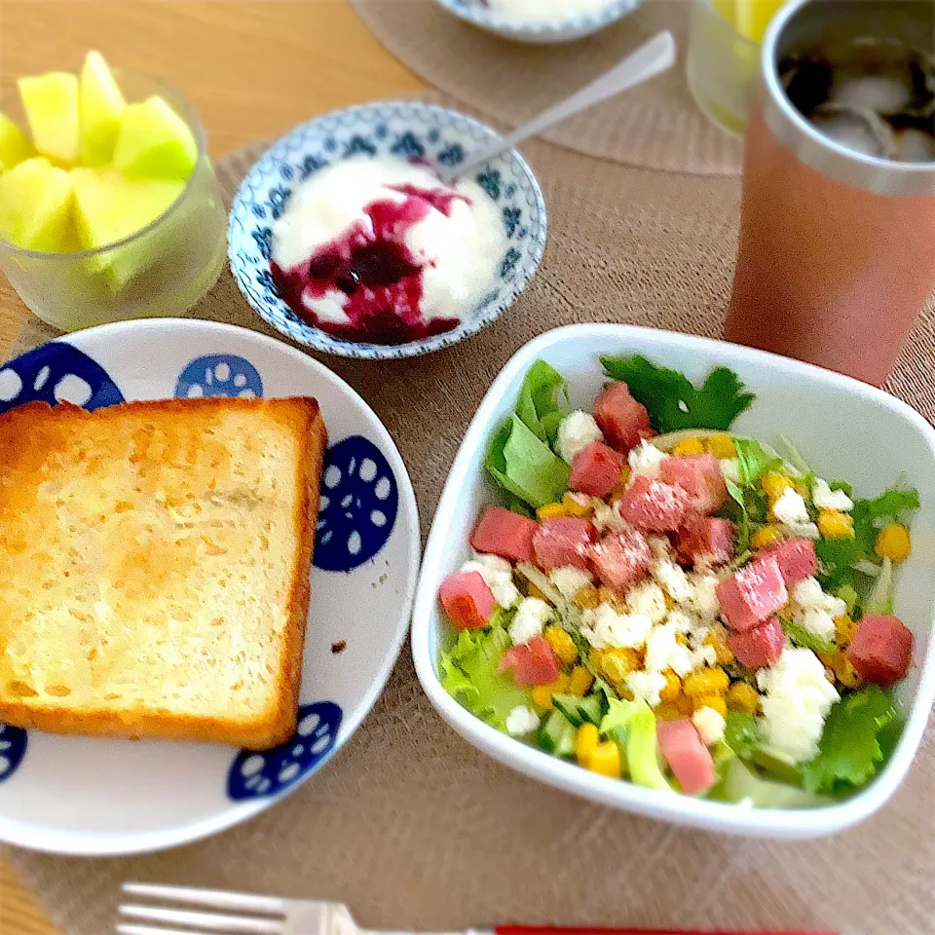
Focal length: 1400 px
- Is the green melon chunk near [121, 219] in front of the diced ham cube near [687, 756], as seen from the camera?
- no
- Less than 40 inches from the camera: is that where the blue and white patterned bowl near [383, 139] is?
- yes
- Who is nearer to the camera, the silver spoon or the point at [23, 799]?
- the point at [23, 799]
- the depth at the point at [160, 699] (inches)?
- approximately 16.0 inches
